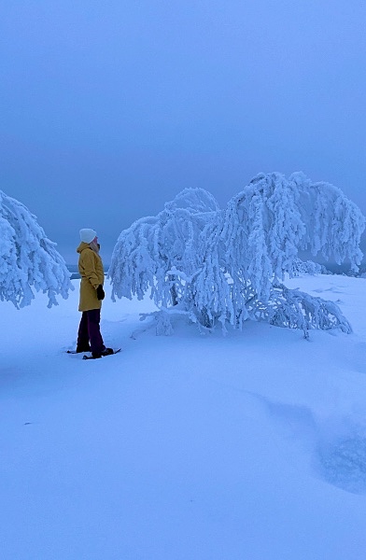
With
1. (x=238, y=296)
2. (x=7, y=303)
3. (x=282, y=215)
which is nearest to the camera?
(x=282, y=215)

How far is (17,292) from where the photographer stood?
154 inches

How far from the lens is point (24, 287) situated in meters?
3.80

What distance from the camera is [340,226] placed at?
4.72 metres

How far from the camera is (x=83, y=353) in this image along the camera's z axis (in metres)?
5.42

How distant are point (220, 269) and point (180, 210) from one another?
1483 millimetres

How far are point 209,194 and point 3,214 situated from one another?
11.2 ft

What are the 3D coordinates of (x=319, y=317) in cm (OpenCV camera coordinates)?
(212, 58, 570)

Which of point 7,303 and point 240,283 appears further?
point 7,303

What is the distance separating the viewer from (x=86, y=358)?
493 cm

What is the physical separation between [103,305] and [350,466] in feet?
28.1

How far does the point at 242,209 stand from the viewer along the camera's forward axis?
4.86 metres

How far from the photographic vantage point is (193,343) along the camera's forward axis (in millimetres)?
4785

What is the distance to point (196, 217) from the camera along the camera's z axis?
233 inches

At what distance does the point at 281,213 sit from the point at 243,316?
63.0 inches

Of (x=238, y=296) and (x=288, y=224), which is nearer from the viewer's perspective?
(x=288, y=224)

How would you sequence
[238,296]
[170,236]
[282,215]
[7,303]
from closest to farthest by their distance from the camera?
[282,215] < [238,296] < [170,236] < [7,303]

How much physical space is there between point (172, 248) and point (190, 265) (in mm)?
527

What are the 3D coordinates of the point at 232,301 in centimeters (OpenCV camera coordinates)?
(67, 30, 504)

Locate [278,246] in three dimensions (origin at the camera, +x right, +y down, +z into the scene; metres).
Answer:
(1.11, -0.39, 4.29)

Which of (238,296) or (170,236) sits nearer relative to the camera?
(238,296)

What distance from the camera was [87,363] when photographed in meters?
4.51

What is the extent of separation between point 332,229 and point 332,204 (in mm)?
313
